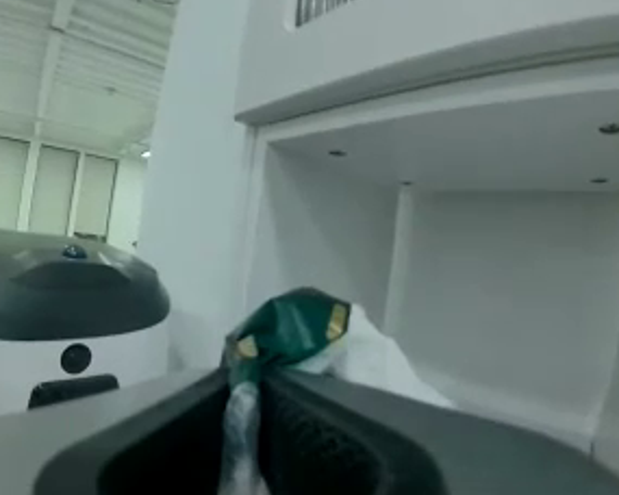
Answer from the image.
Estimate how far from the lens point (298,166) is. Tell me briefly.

Point (298,166) sits about 27.2 cm away.

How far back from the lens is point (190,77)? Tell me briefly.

Point (190,77) sits about 97.1 cm away.

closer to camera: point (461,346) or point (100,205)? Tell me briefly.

point (461,346)

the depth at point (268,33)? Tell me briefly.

Point (268,33) sits about 22.7 cm away.

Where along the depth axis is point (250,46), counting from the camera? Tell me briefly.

I'd estimate 24.1 cm.

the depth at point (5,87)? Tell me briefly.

Looks like 238.0 cm.

